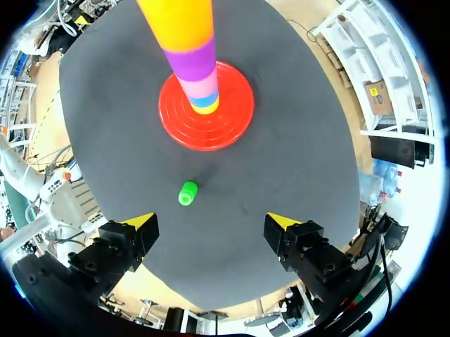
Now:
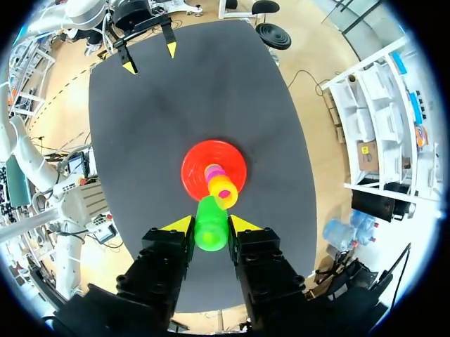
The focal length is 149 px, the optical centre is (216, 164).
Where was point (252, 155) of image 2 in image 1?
[253, 74]
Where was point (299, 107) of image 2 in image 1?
hidden
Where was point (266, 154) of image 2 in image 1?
[273, 71]
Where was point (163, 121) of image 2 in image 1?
[132, 68]
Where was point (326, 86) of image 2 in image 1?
[317, 31]
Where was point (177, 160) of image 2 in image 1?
[154, 104]
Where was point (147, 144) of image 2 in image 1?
[117, 99]
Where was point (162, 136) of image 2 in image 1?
[133, 83]
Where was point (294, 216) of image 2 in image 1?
[331, 154]
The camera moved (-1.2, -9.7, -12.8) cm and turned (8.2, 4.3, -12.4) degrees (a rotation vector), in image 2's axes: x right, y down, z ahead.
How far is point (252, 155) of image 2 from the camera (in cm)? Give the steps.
Match in image 1: (253, 74)
Lens distortion: too large to triangulate
Depth by eye ~ 40.1 cm
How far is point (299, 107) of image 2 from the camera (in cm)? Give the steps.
Match in image 1: hidden, so can't triangulate
Depth by eye ~ 115.2 cm
